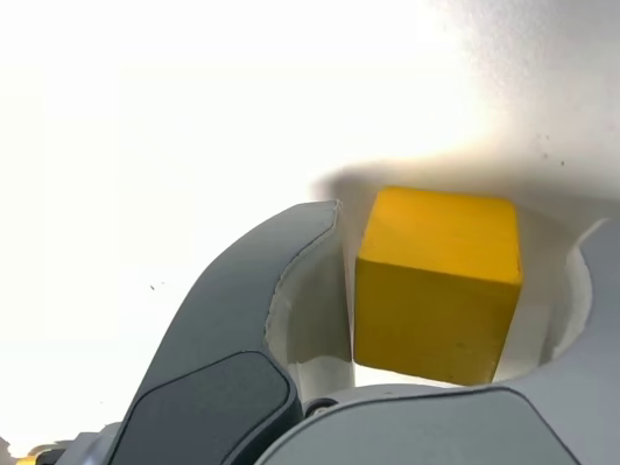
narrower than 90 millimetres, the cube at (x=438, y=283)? Yes
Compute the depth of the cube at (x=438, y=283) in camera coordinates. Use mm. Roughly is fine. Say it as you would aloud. One hundred ten millimetres
